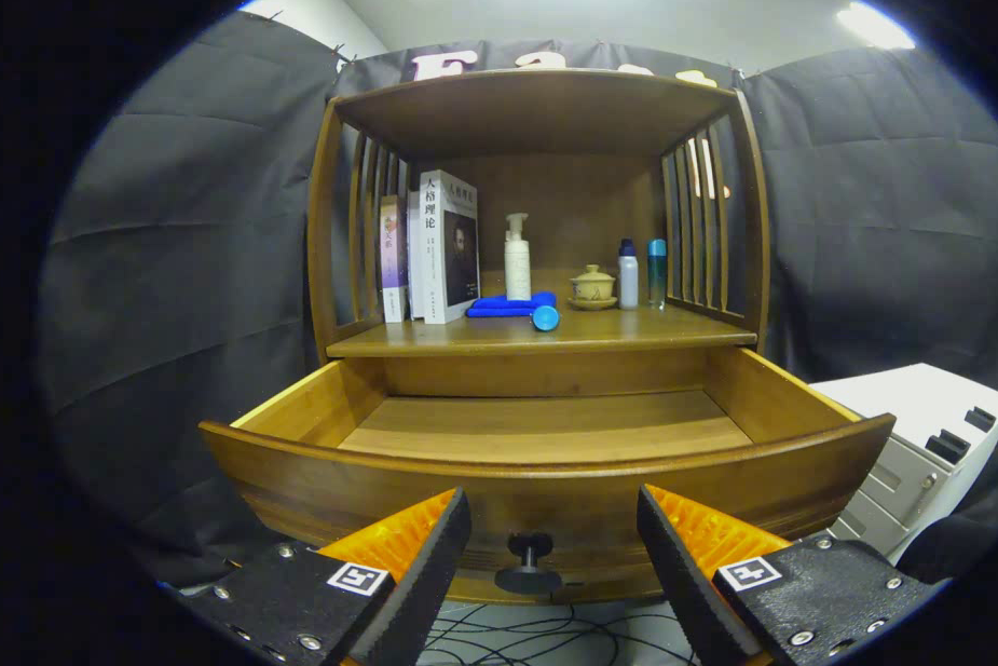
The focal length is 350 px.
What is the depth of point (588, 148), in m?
0.588
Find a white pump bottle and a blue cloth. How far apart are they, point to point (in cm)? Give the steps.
White pump bottle: pixel (517, 247), depth ~ 58.3 cm
Blue cloth: pixel (492, 307), depth ~ 57.0 cm
Difference across the image ~ 12.6 cm
Depth difference = 58.3 - 57.0 = 1.3 cm
Distance = sqrt(difference across the image**2 + depth difference**2) = sqrt(12.6**2 + 1.3**2) = 12.7 cm
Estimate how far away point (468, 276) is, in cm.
60.3
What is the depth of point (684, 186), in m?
0.550
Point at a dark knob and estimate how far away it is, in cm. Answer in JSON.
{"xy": [525, 549], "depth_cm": 15.7}
